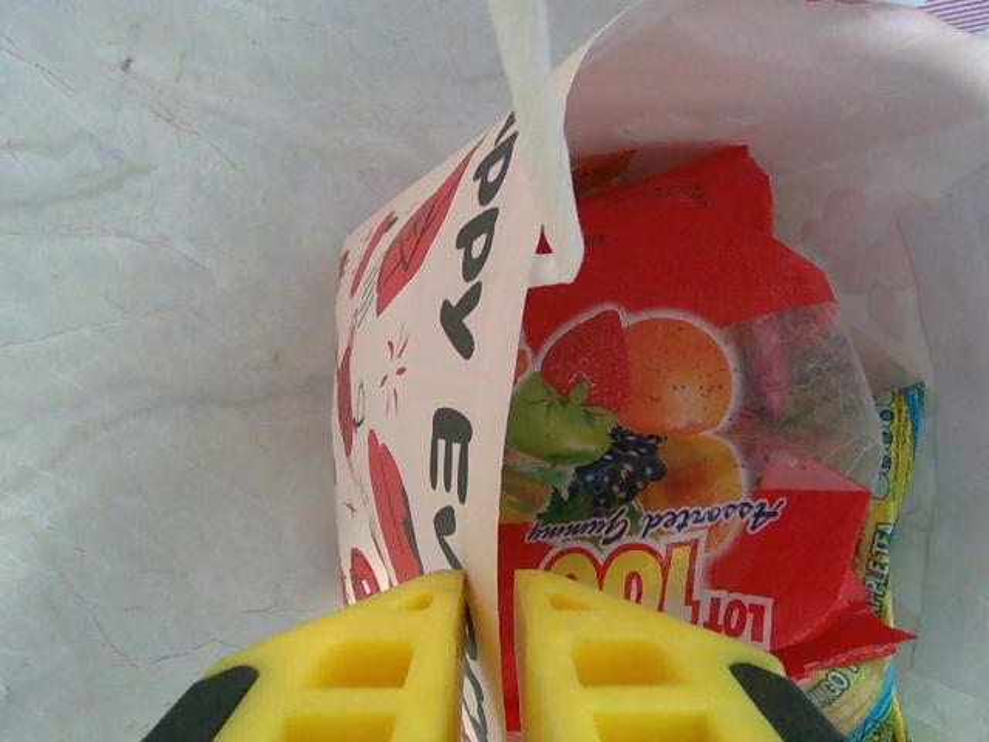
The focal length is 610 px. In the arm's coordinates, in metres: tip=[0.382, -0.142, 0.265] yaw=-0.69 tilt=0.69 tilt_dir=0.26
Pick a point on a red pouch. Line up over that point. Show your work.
Red pouch: at (666, 387)
Going straight down, the gripper lands at: (423, 563)
Gap right in the picture ≈ 0.074 m
Gap up in the picture ≈ 0.038 m
Picture right, in the arm's axes = (cos(yaw), sin(yaw)) = (cos(-0.69), sin(-0.69)) = (0.771, -0.637)
Picture up, in the arm's axes = (-sin(yaw), cos(yaw)) = (0.637, 0.771)
Move = gap right · picture right + gap up · picture up = 0.074 · (0.771, -0.637) + 0.038 · (0.637, 0.771) = (0.081, -0.018) m
Target = tip + move = (0.382, -0.142) + (0.081, -0.018) = (0.463, -0.160) m
Distance to move = √(0.081² + (-0.018)²) = 0.083 m
Already lined up (within 0.02 m)? 0.083 ≥ 0.02, so no
